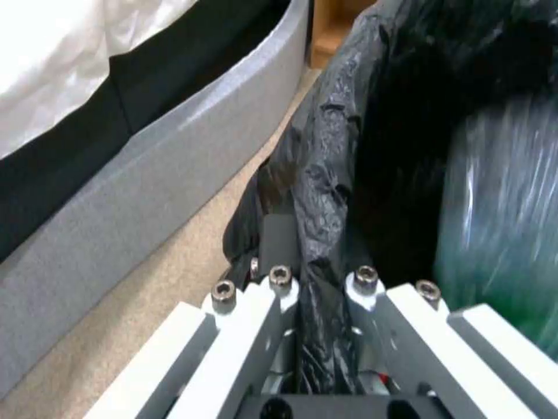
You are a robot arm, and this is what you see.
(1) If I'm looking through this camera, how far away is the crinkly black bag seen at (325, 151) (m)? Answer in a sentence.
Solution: In camera coordinates, the crinkly black bag seen at (325, 151) has a depth of 0.115 m.
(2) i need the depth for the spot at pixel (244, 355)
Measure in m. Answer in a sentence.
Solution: The camera sees the spot at pixel (244, 355) at a depth of 0.069 m.
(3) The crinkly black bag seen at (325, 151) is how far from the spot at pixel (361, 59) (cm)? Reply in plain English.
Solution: Straight-line distance, the spot at pixel (361, 59) to the crinkly black bag seen at (325, 151): 4.7 cm.
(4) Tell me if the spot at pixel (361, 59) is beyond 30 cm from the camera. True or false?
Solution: false
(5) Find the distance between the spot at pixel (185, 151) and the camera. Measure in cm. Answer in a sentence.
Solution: The spot at pixel (185, 151) lies at roughly 55.9 cm from the camera.
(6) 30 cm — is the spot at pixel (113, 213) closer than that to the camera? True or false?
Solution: false
